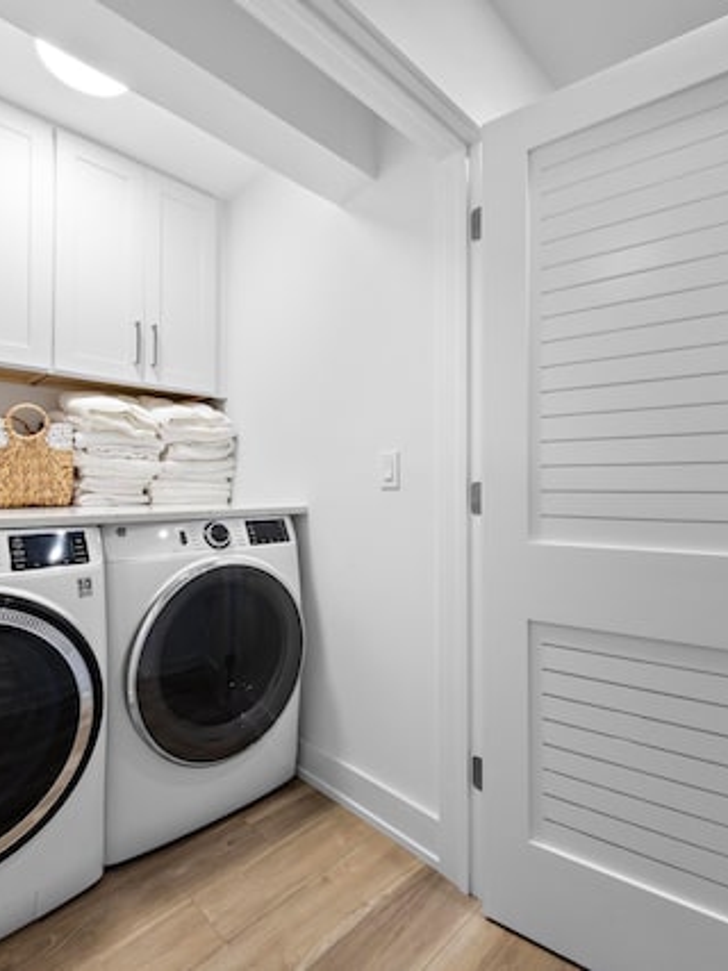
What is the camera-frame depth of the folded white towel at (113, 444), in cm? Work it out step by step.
Edge pixels: (72, 441), (164, 447)
True size parallel to the image plane ≈ 31.8 cm
Size in pixels = √((164 - 72)² + (447 - 441)²) = 92 px
Focal length ≈ 550 px
Depth = focal length × true size / size in pixels = 550 × 31.8 / 92 = 190.1 cm
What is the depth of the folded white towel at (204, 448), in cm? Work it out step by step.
Edge pixels: (162, 454), (236, 449)
True size parallel to the image plane ≈ 28.4 cm
Size in pixels = √((236 - 162)² + (454 - 449)²) = 74 px
Depth = focal length × true size / size in pixels = 550 × 28.4 / 74 = 211.1 cm
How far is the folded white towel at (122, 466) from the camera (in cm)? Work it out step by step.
Edge pixels: (74, 464), (159, 466)
True size parallel to the image plane ≈ 29.3 cm
Size in pixels = √((159 - 74)² + (466 - 464)²) = 85 px
Depth = focal length × true size / size in pixels = 550 × 29.3 / 85 = 189.6 cm
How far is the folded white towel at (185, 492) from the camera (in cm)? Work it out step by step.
Edge pixels: (148, 492), (232, 492)
True size parallel to the image plane ≈ 32.0 cm
Size in pixels = 232 - 148 = 84 px
Depth = focal length × true size / size in pixels = 550 × 32.0 / 84 = 209.5 cm
